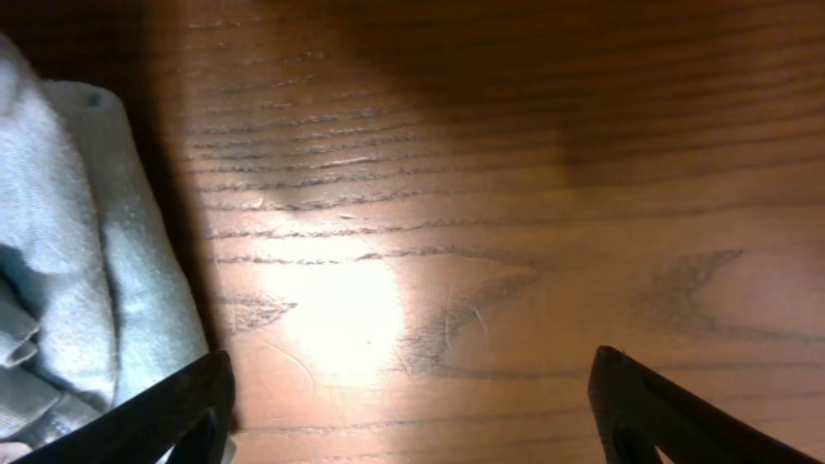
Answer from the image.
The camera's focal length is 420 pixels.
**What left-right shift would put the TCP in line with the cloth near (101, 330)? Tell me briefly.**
From here, 0.089 m left.

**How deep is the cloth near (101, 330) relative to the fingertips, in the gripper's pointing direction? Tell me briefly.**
Roughly 0.025 m ahead of the tips.

